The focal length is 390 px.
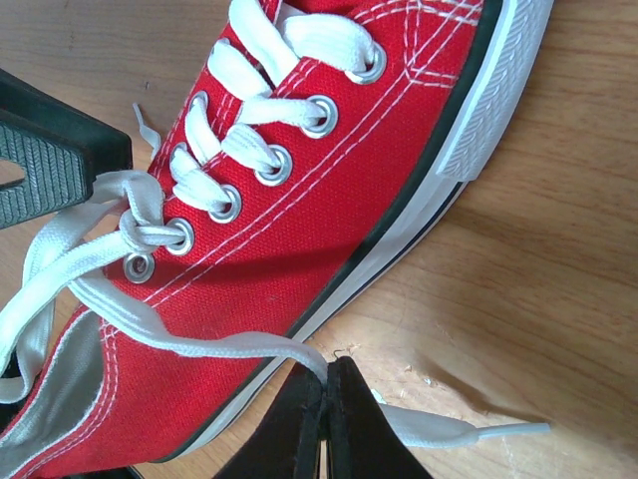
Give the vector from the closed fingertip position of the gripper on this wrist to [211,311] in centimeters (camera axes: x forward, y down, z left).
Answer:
(1.1, -1.4, 3.0)

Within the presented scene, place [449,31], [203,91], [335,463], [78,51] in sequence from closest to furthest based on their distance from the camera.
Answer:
[335,463] → [449,31] → [203,91] → [78,51]

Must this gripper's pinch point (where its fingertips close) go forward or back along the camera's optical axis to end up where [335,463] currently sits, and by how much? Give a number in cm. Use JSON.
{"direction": "back", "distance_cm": 3.8}

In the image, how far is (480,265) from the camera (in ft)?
0.38

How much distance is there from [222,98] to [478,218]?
82 mm

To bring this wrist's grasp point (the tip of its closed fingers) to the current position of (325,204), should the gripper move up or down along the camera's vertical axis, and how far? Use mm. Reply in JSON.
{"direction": "up", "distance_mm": 42}

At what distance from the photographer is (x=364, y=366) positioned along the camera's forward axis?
0.455 feet

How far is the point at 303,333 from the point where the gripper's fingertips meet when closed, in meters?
0.03

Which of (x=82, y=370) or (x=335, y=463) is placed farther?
(x=82, y=370)

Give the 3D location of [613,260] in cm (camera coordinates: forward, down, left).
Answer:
(10.0, 0.6, -7.6)

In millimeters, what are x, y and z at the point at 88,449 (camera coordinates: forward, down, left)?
(127, 69, 76)

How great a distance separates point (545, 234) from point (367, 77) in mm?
66

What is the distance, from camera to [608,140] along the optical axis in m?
0.10

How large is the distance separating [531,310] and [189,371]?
10.1cm

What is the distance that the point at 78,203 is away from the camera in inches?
4.13

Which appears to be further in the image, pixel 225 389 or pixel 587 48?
pixel 225 389

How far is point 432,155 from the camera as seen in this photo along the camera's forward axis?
0.313 ft

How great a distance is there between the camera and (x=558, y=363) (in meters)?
0.11

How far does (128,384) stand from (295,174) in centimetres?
7.9

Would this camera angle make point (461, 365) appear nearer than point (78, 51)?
Yes

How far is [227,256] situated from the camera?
10.1 cm

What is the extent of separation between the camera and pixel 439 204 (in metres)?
0.11

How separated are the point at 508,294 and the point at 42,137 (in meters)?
0.13

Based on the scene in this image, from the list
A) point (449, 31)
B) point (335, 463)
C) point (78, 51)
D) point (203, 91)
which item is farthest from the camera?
point (78, 51)

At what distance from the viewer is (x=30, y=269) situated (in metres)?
0.11

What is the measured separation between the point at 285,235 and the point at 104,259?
0.154ft

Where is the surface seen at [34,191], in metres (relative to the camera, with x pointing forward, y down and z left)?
(0.102, -0.013, 0.075)
